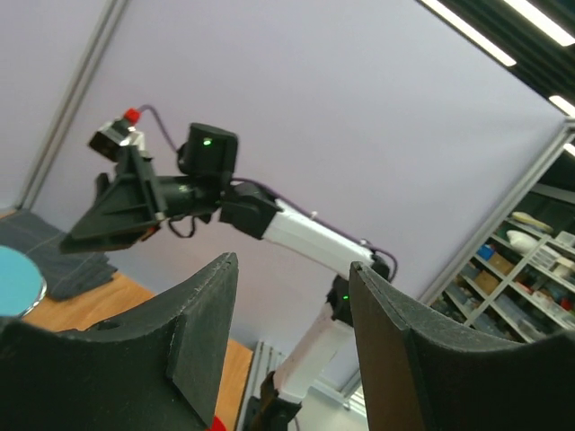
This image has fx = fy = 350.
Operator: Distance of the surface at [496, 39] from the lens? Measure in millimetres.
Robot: About 3113 mm
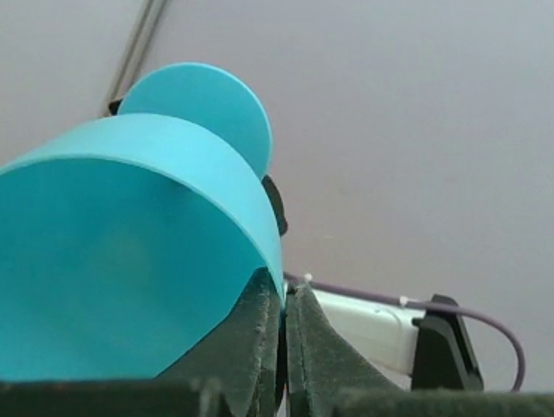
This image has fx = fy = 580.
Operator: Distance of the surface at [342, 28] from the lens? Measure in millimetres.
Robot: About 850 mm
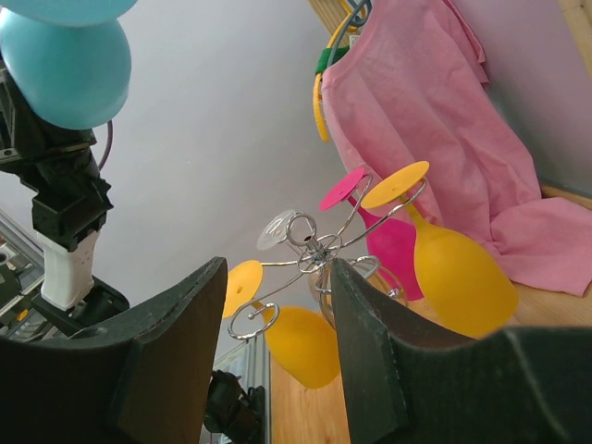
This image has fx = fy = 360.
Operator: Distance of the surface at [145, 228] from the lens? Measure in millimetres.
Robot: About 869 mm
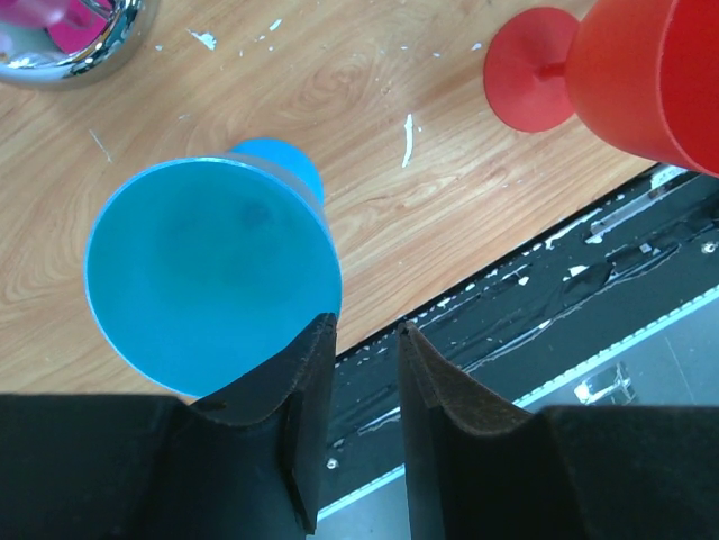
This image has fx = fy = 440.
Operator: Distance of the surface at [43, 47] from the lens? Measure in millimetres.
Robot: About 240 mm
